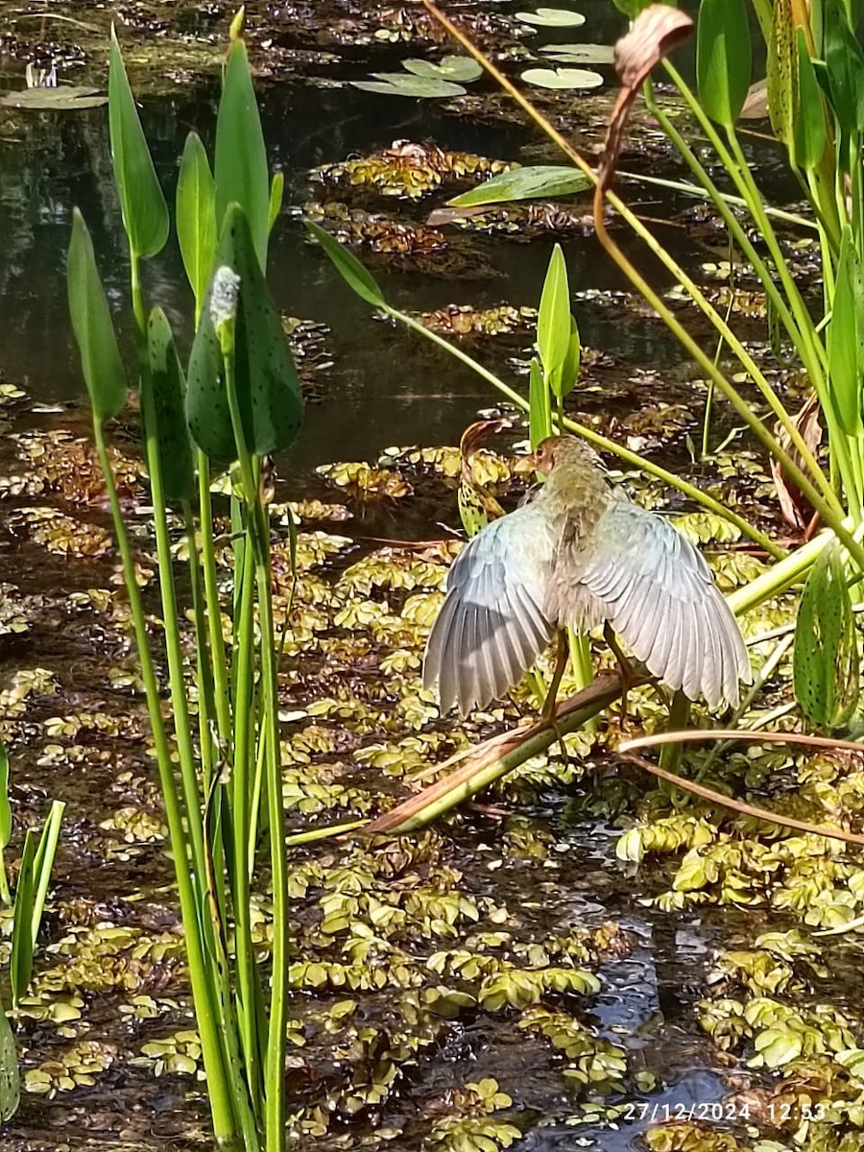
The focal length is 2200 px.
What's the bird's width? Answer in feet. 0.6ft
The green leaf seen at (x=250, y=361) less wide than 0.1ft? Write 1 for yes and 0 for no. 0
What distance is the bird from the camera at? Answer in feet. 5.1ft
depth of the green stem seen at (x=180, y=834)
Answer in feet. 4.0ft
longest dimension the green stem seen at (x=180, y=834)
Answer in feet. 1.3ft
